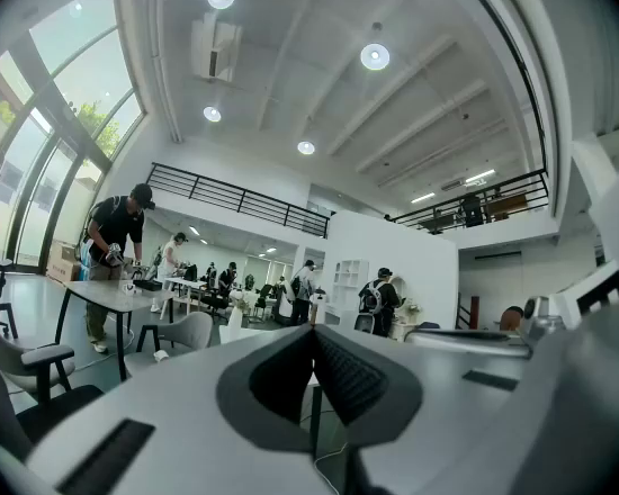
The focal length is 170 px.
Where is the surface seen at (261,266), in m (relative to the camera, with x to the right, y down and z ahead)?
(-2.334, 0.919, 8.128)

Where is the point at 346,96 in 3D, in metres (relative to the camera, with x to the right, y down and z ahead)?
(1.009, -4.121, 3.620)

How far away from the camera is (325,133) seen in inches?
196.60

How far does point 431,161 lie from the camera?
4685 mm

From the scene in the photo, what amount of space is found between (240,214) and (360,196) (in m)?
4.622

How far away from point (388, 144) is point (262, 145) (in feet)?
14.008

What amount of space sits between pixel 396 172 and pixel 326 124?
11.045 ft

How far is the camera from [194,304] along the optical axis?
145.81 inches

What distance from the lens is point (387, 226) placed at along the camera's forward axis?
130.79 inches

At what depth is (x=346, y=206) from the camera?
288.27 inches

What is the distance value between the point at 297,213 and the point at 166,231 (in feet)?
17.497

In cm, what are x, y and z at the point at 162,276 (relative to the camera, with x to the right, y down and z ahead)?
(-273.1, 56.3, 257.8)

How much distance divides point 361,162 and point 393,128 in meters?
1.859

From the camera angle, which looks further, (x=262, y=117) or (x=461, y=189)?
(x=461, y=189)

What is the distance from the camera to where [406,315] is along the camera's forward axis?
8.058 ft

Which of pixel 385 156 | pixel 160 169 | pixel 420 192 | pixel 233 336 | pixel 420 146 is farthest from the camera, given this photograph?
pixel 420 192

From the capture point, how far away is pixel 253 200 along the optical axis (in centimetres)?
487.8

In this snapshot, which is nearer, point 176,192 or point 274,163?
point 176,192

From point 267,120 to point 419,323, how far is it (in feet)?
21.469

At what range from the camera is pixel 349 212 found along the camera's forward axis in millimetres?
4684

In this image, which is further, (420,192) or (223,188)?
(420,192)

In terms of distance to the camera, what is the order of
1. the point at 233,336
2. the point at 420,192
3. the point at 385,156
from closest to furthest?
the point at 233,336 < the point at 385,156 < the point at 420,192

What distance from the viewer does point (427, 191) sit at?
6175 millimetres
